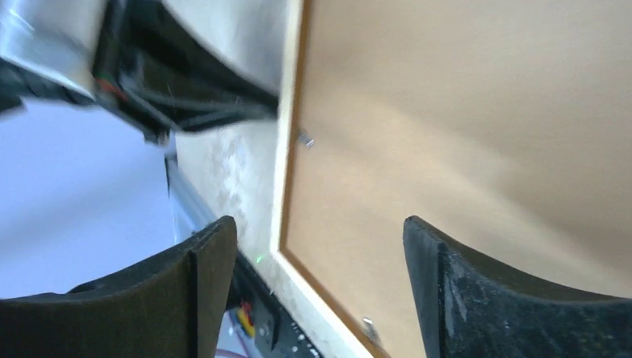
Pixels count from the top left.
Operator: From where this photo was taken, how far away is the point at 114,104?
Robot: About 0.219 metres from the camera.
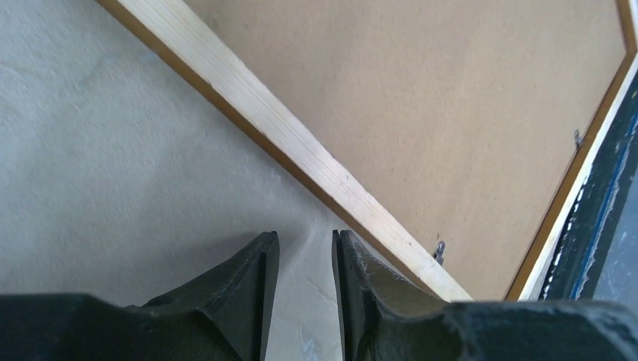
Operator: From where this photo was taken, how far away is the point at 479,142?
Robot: About 0.214 metres from the camera.
